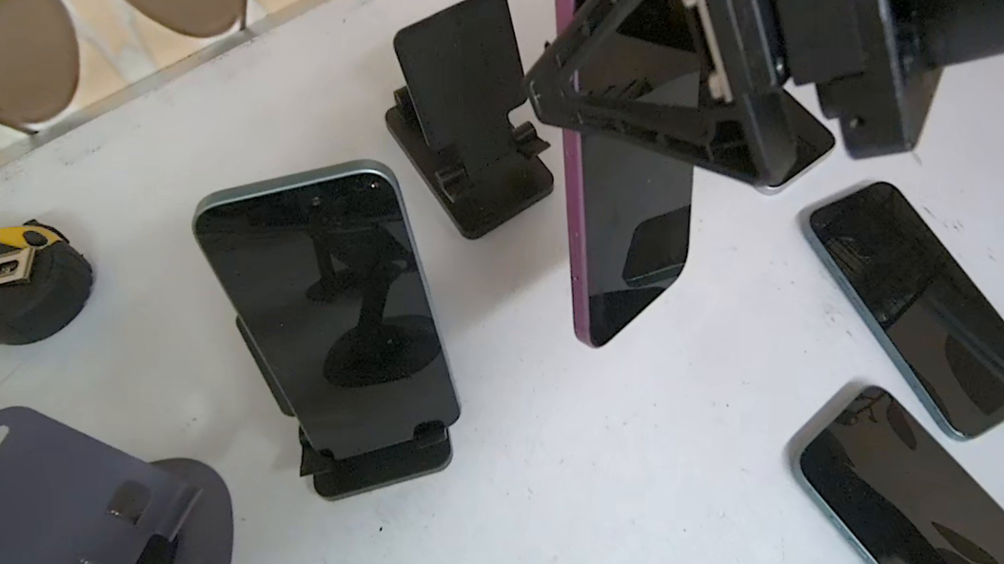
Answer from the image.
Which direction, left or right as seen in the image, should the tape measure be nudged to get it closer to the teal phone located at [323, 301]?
right
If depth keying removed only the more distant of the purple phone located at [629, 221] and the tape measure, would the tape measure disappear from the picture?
yes
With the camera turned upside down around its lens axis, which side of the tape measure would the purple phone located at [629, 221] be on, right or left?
left
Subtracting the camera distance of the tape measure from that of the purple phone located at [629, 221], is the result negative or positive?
negative
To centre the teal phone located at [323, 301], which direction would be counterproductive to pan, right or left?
right
